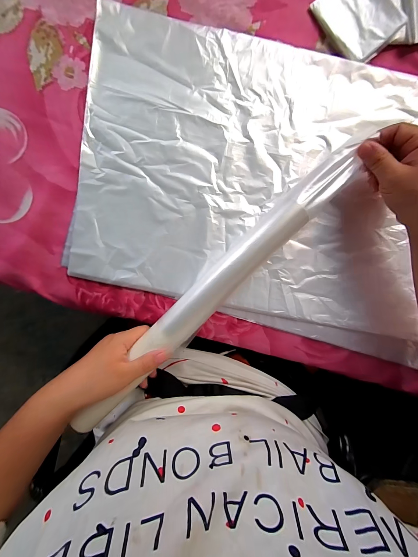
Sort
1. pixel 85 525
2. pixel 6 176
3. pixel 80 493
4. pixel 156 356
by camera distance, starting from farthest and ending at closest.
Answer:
pixel 6 176, pixel 156 356, pixel 80 493, pixel 85 525

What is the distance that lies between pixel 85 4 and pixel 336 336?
1.613 ft

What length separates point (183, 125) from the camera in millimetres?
273

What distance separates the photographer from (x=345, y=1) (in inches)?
10.35

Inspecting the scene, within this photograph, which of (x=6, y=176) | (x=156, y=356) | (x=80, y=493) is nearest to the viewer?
(x=80, y=493)

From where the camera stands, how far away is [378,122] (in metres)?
0.278

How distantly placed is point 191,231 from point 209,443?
0.222 m

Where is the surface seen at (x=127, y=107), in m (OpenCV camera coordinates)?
(-0.093, -0.196, 0.269)

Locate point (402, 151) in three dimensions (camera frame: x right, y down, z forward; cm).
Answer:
(19.4, -12.7, 23.5)

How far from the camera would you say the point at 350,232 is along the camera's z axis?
0.957 ft

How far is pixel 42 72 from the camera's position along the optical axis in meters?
0.271

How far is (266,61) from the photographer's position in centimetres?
26.8

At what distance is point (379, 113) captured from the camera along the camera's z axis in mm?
277

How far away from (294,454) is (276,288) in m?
0.169

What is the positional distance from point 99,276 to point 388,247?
0.366m

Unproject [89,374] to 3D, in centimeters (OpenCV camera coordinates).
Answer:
(-11.6, 9.4, 22.8)

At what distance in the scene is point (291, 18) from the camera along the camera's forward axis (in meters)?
0.272

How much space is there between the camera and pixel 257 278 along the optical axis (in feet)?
0.973

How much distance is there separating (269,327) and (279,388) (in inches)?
3.88

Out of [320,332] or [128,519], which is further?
[320,332]

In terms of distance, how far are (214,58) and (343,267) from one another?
28.9 centimetres

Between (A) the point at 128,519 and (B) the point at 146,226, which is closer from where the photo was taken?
(A) the point at 128,519
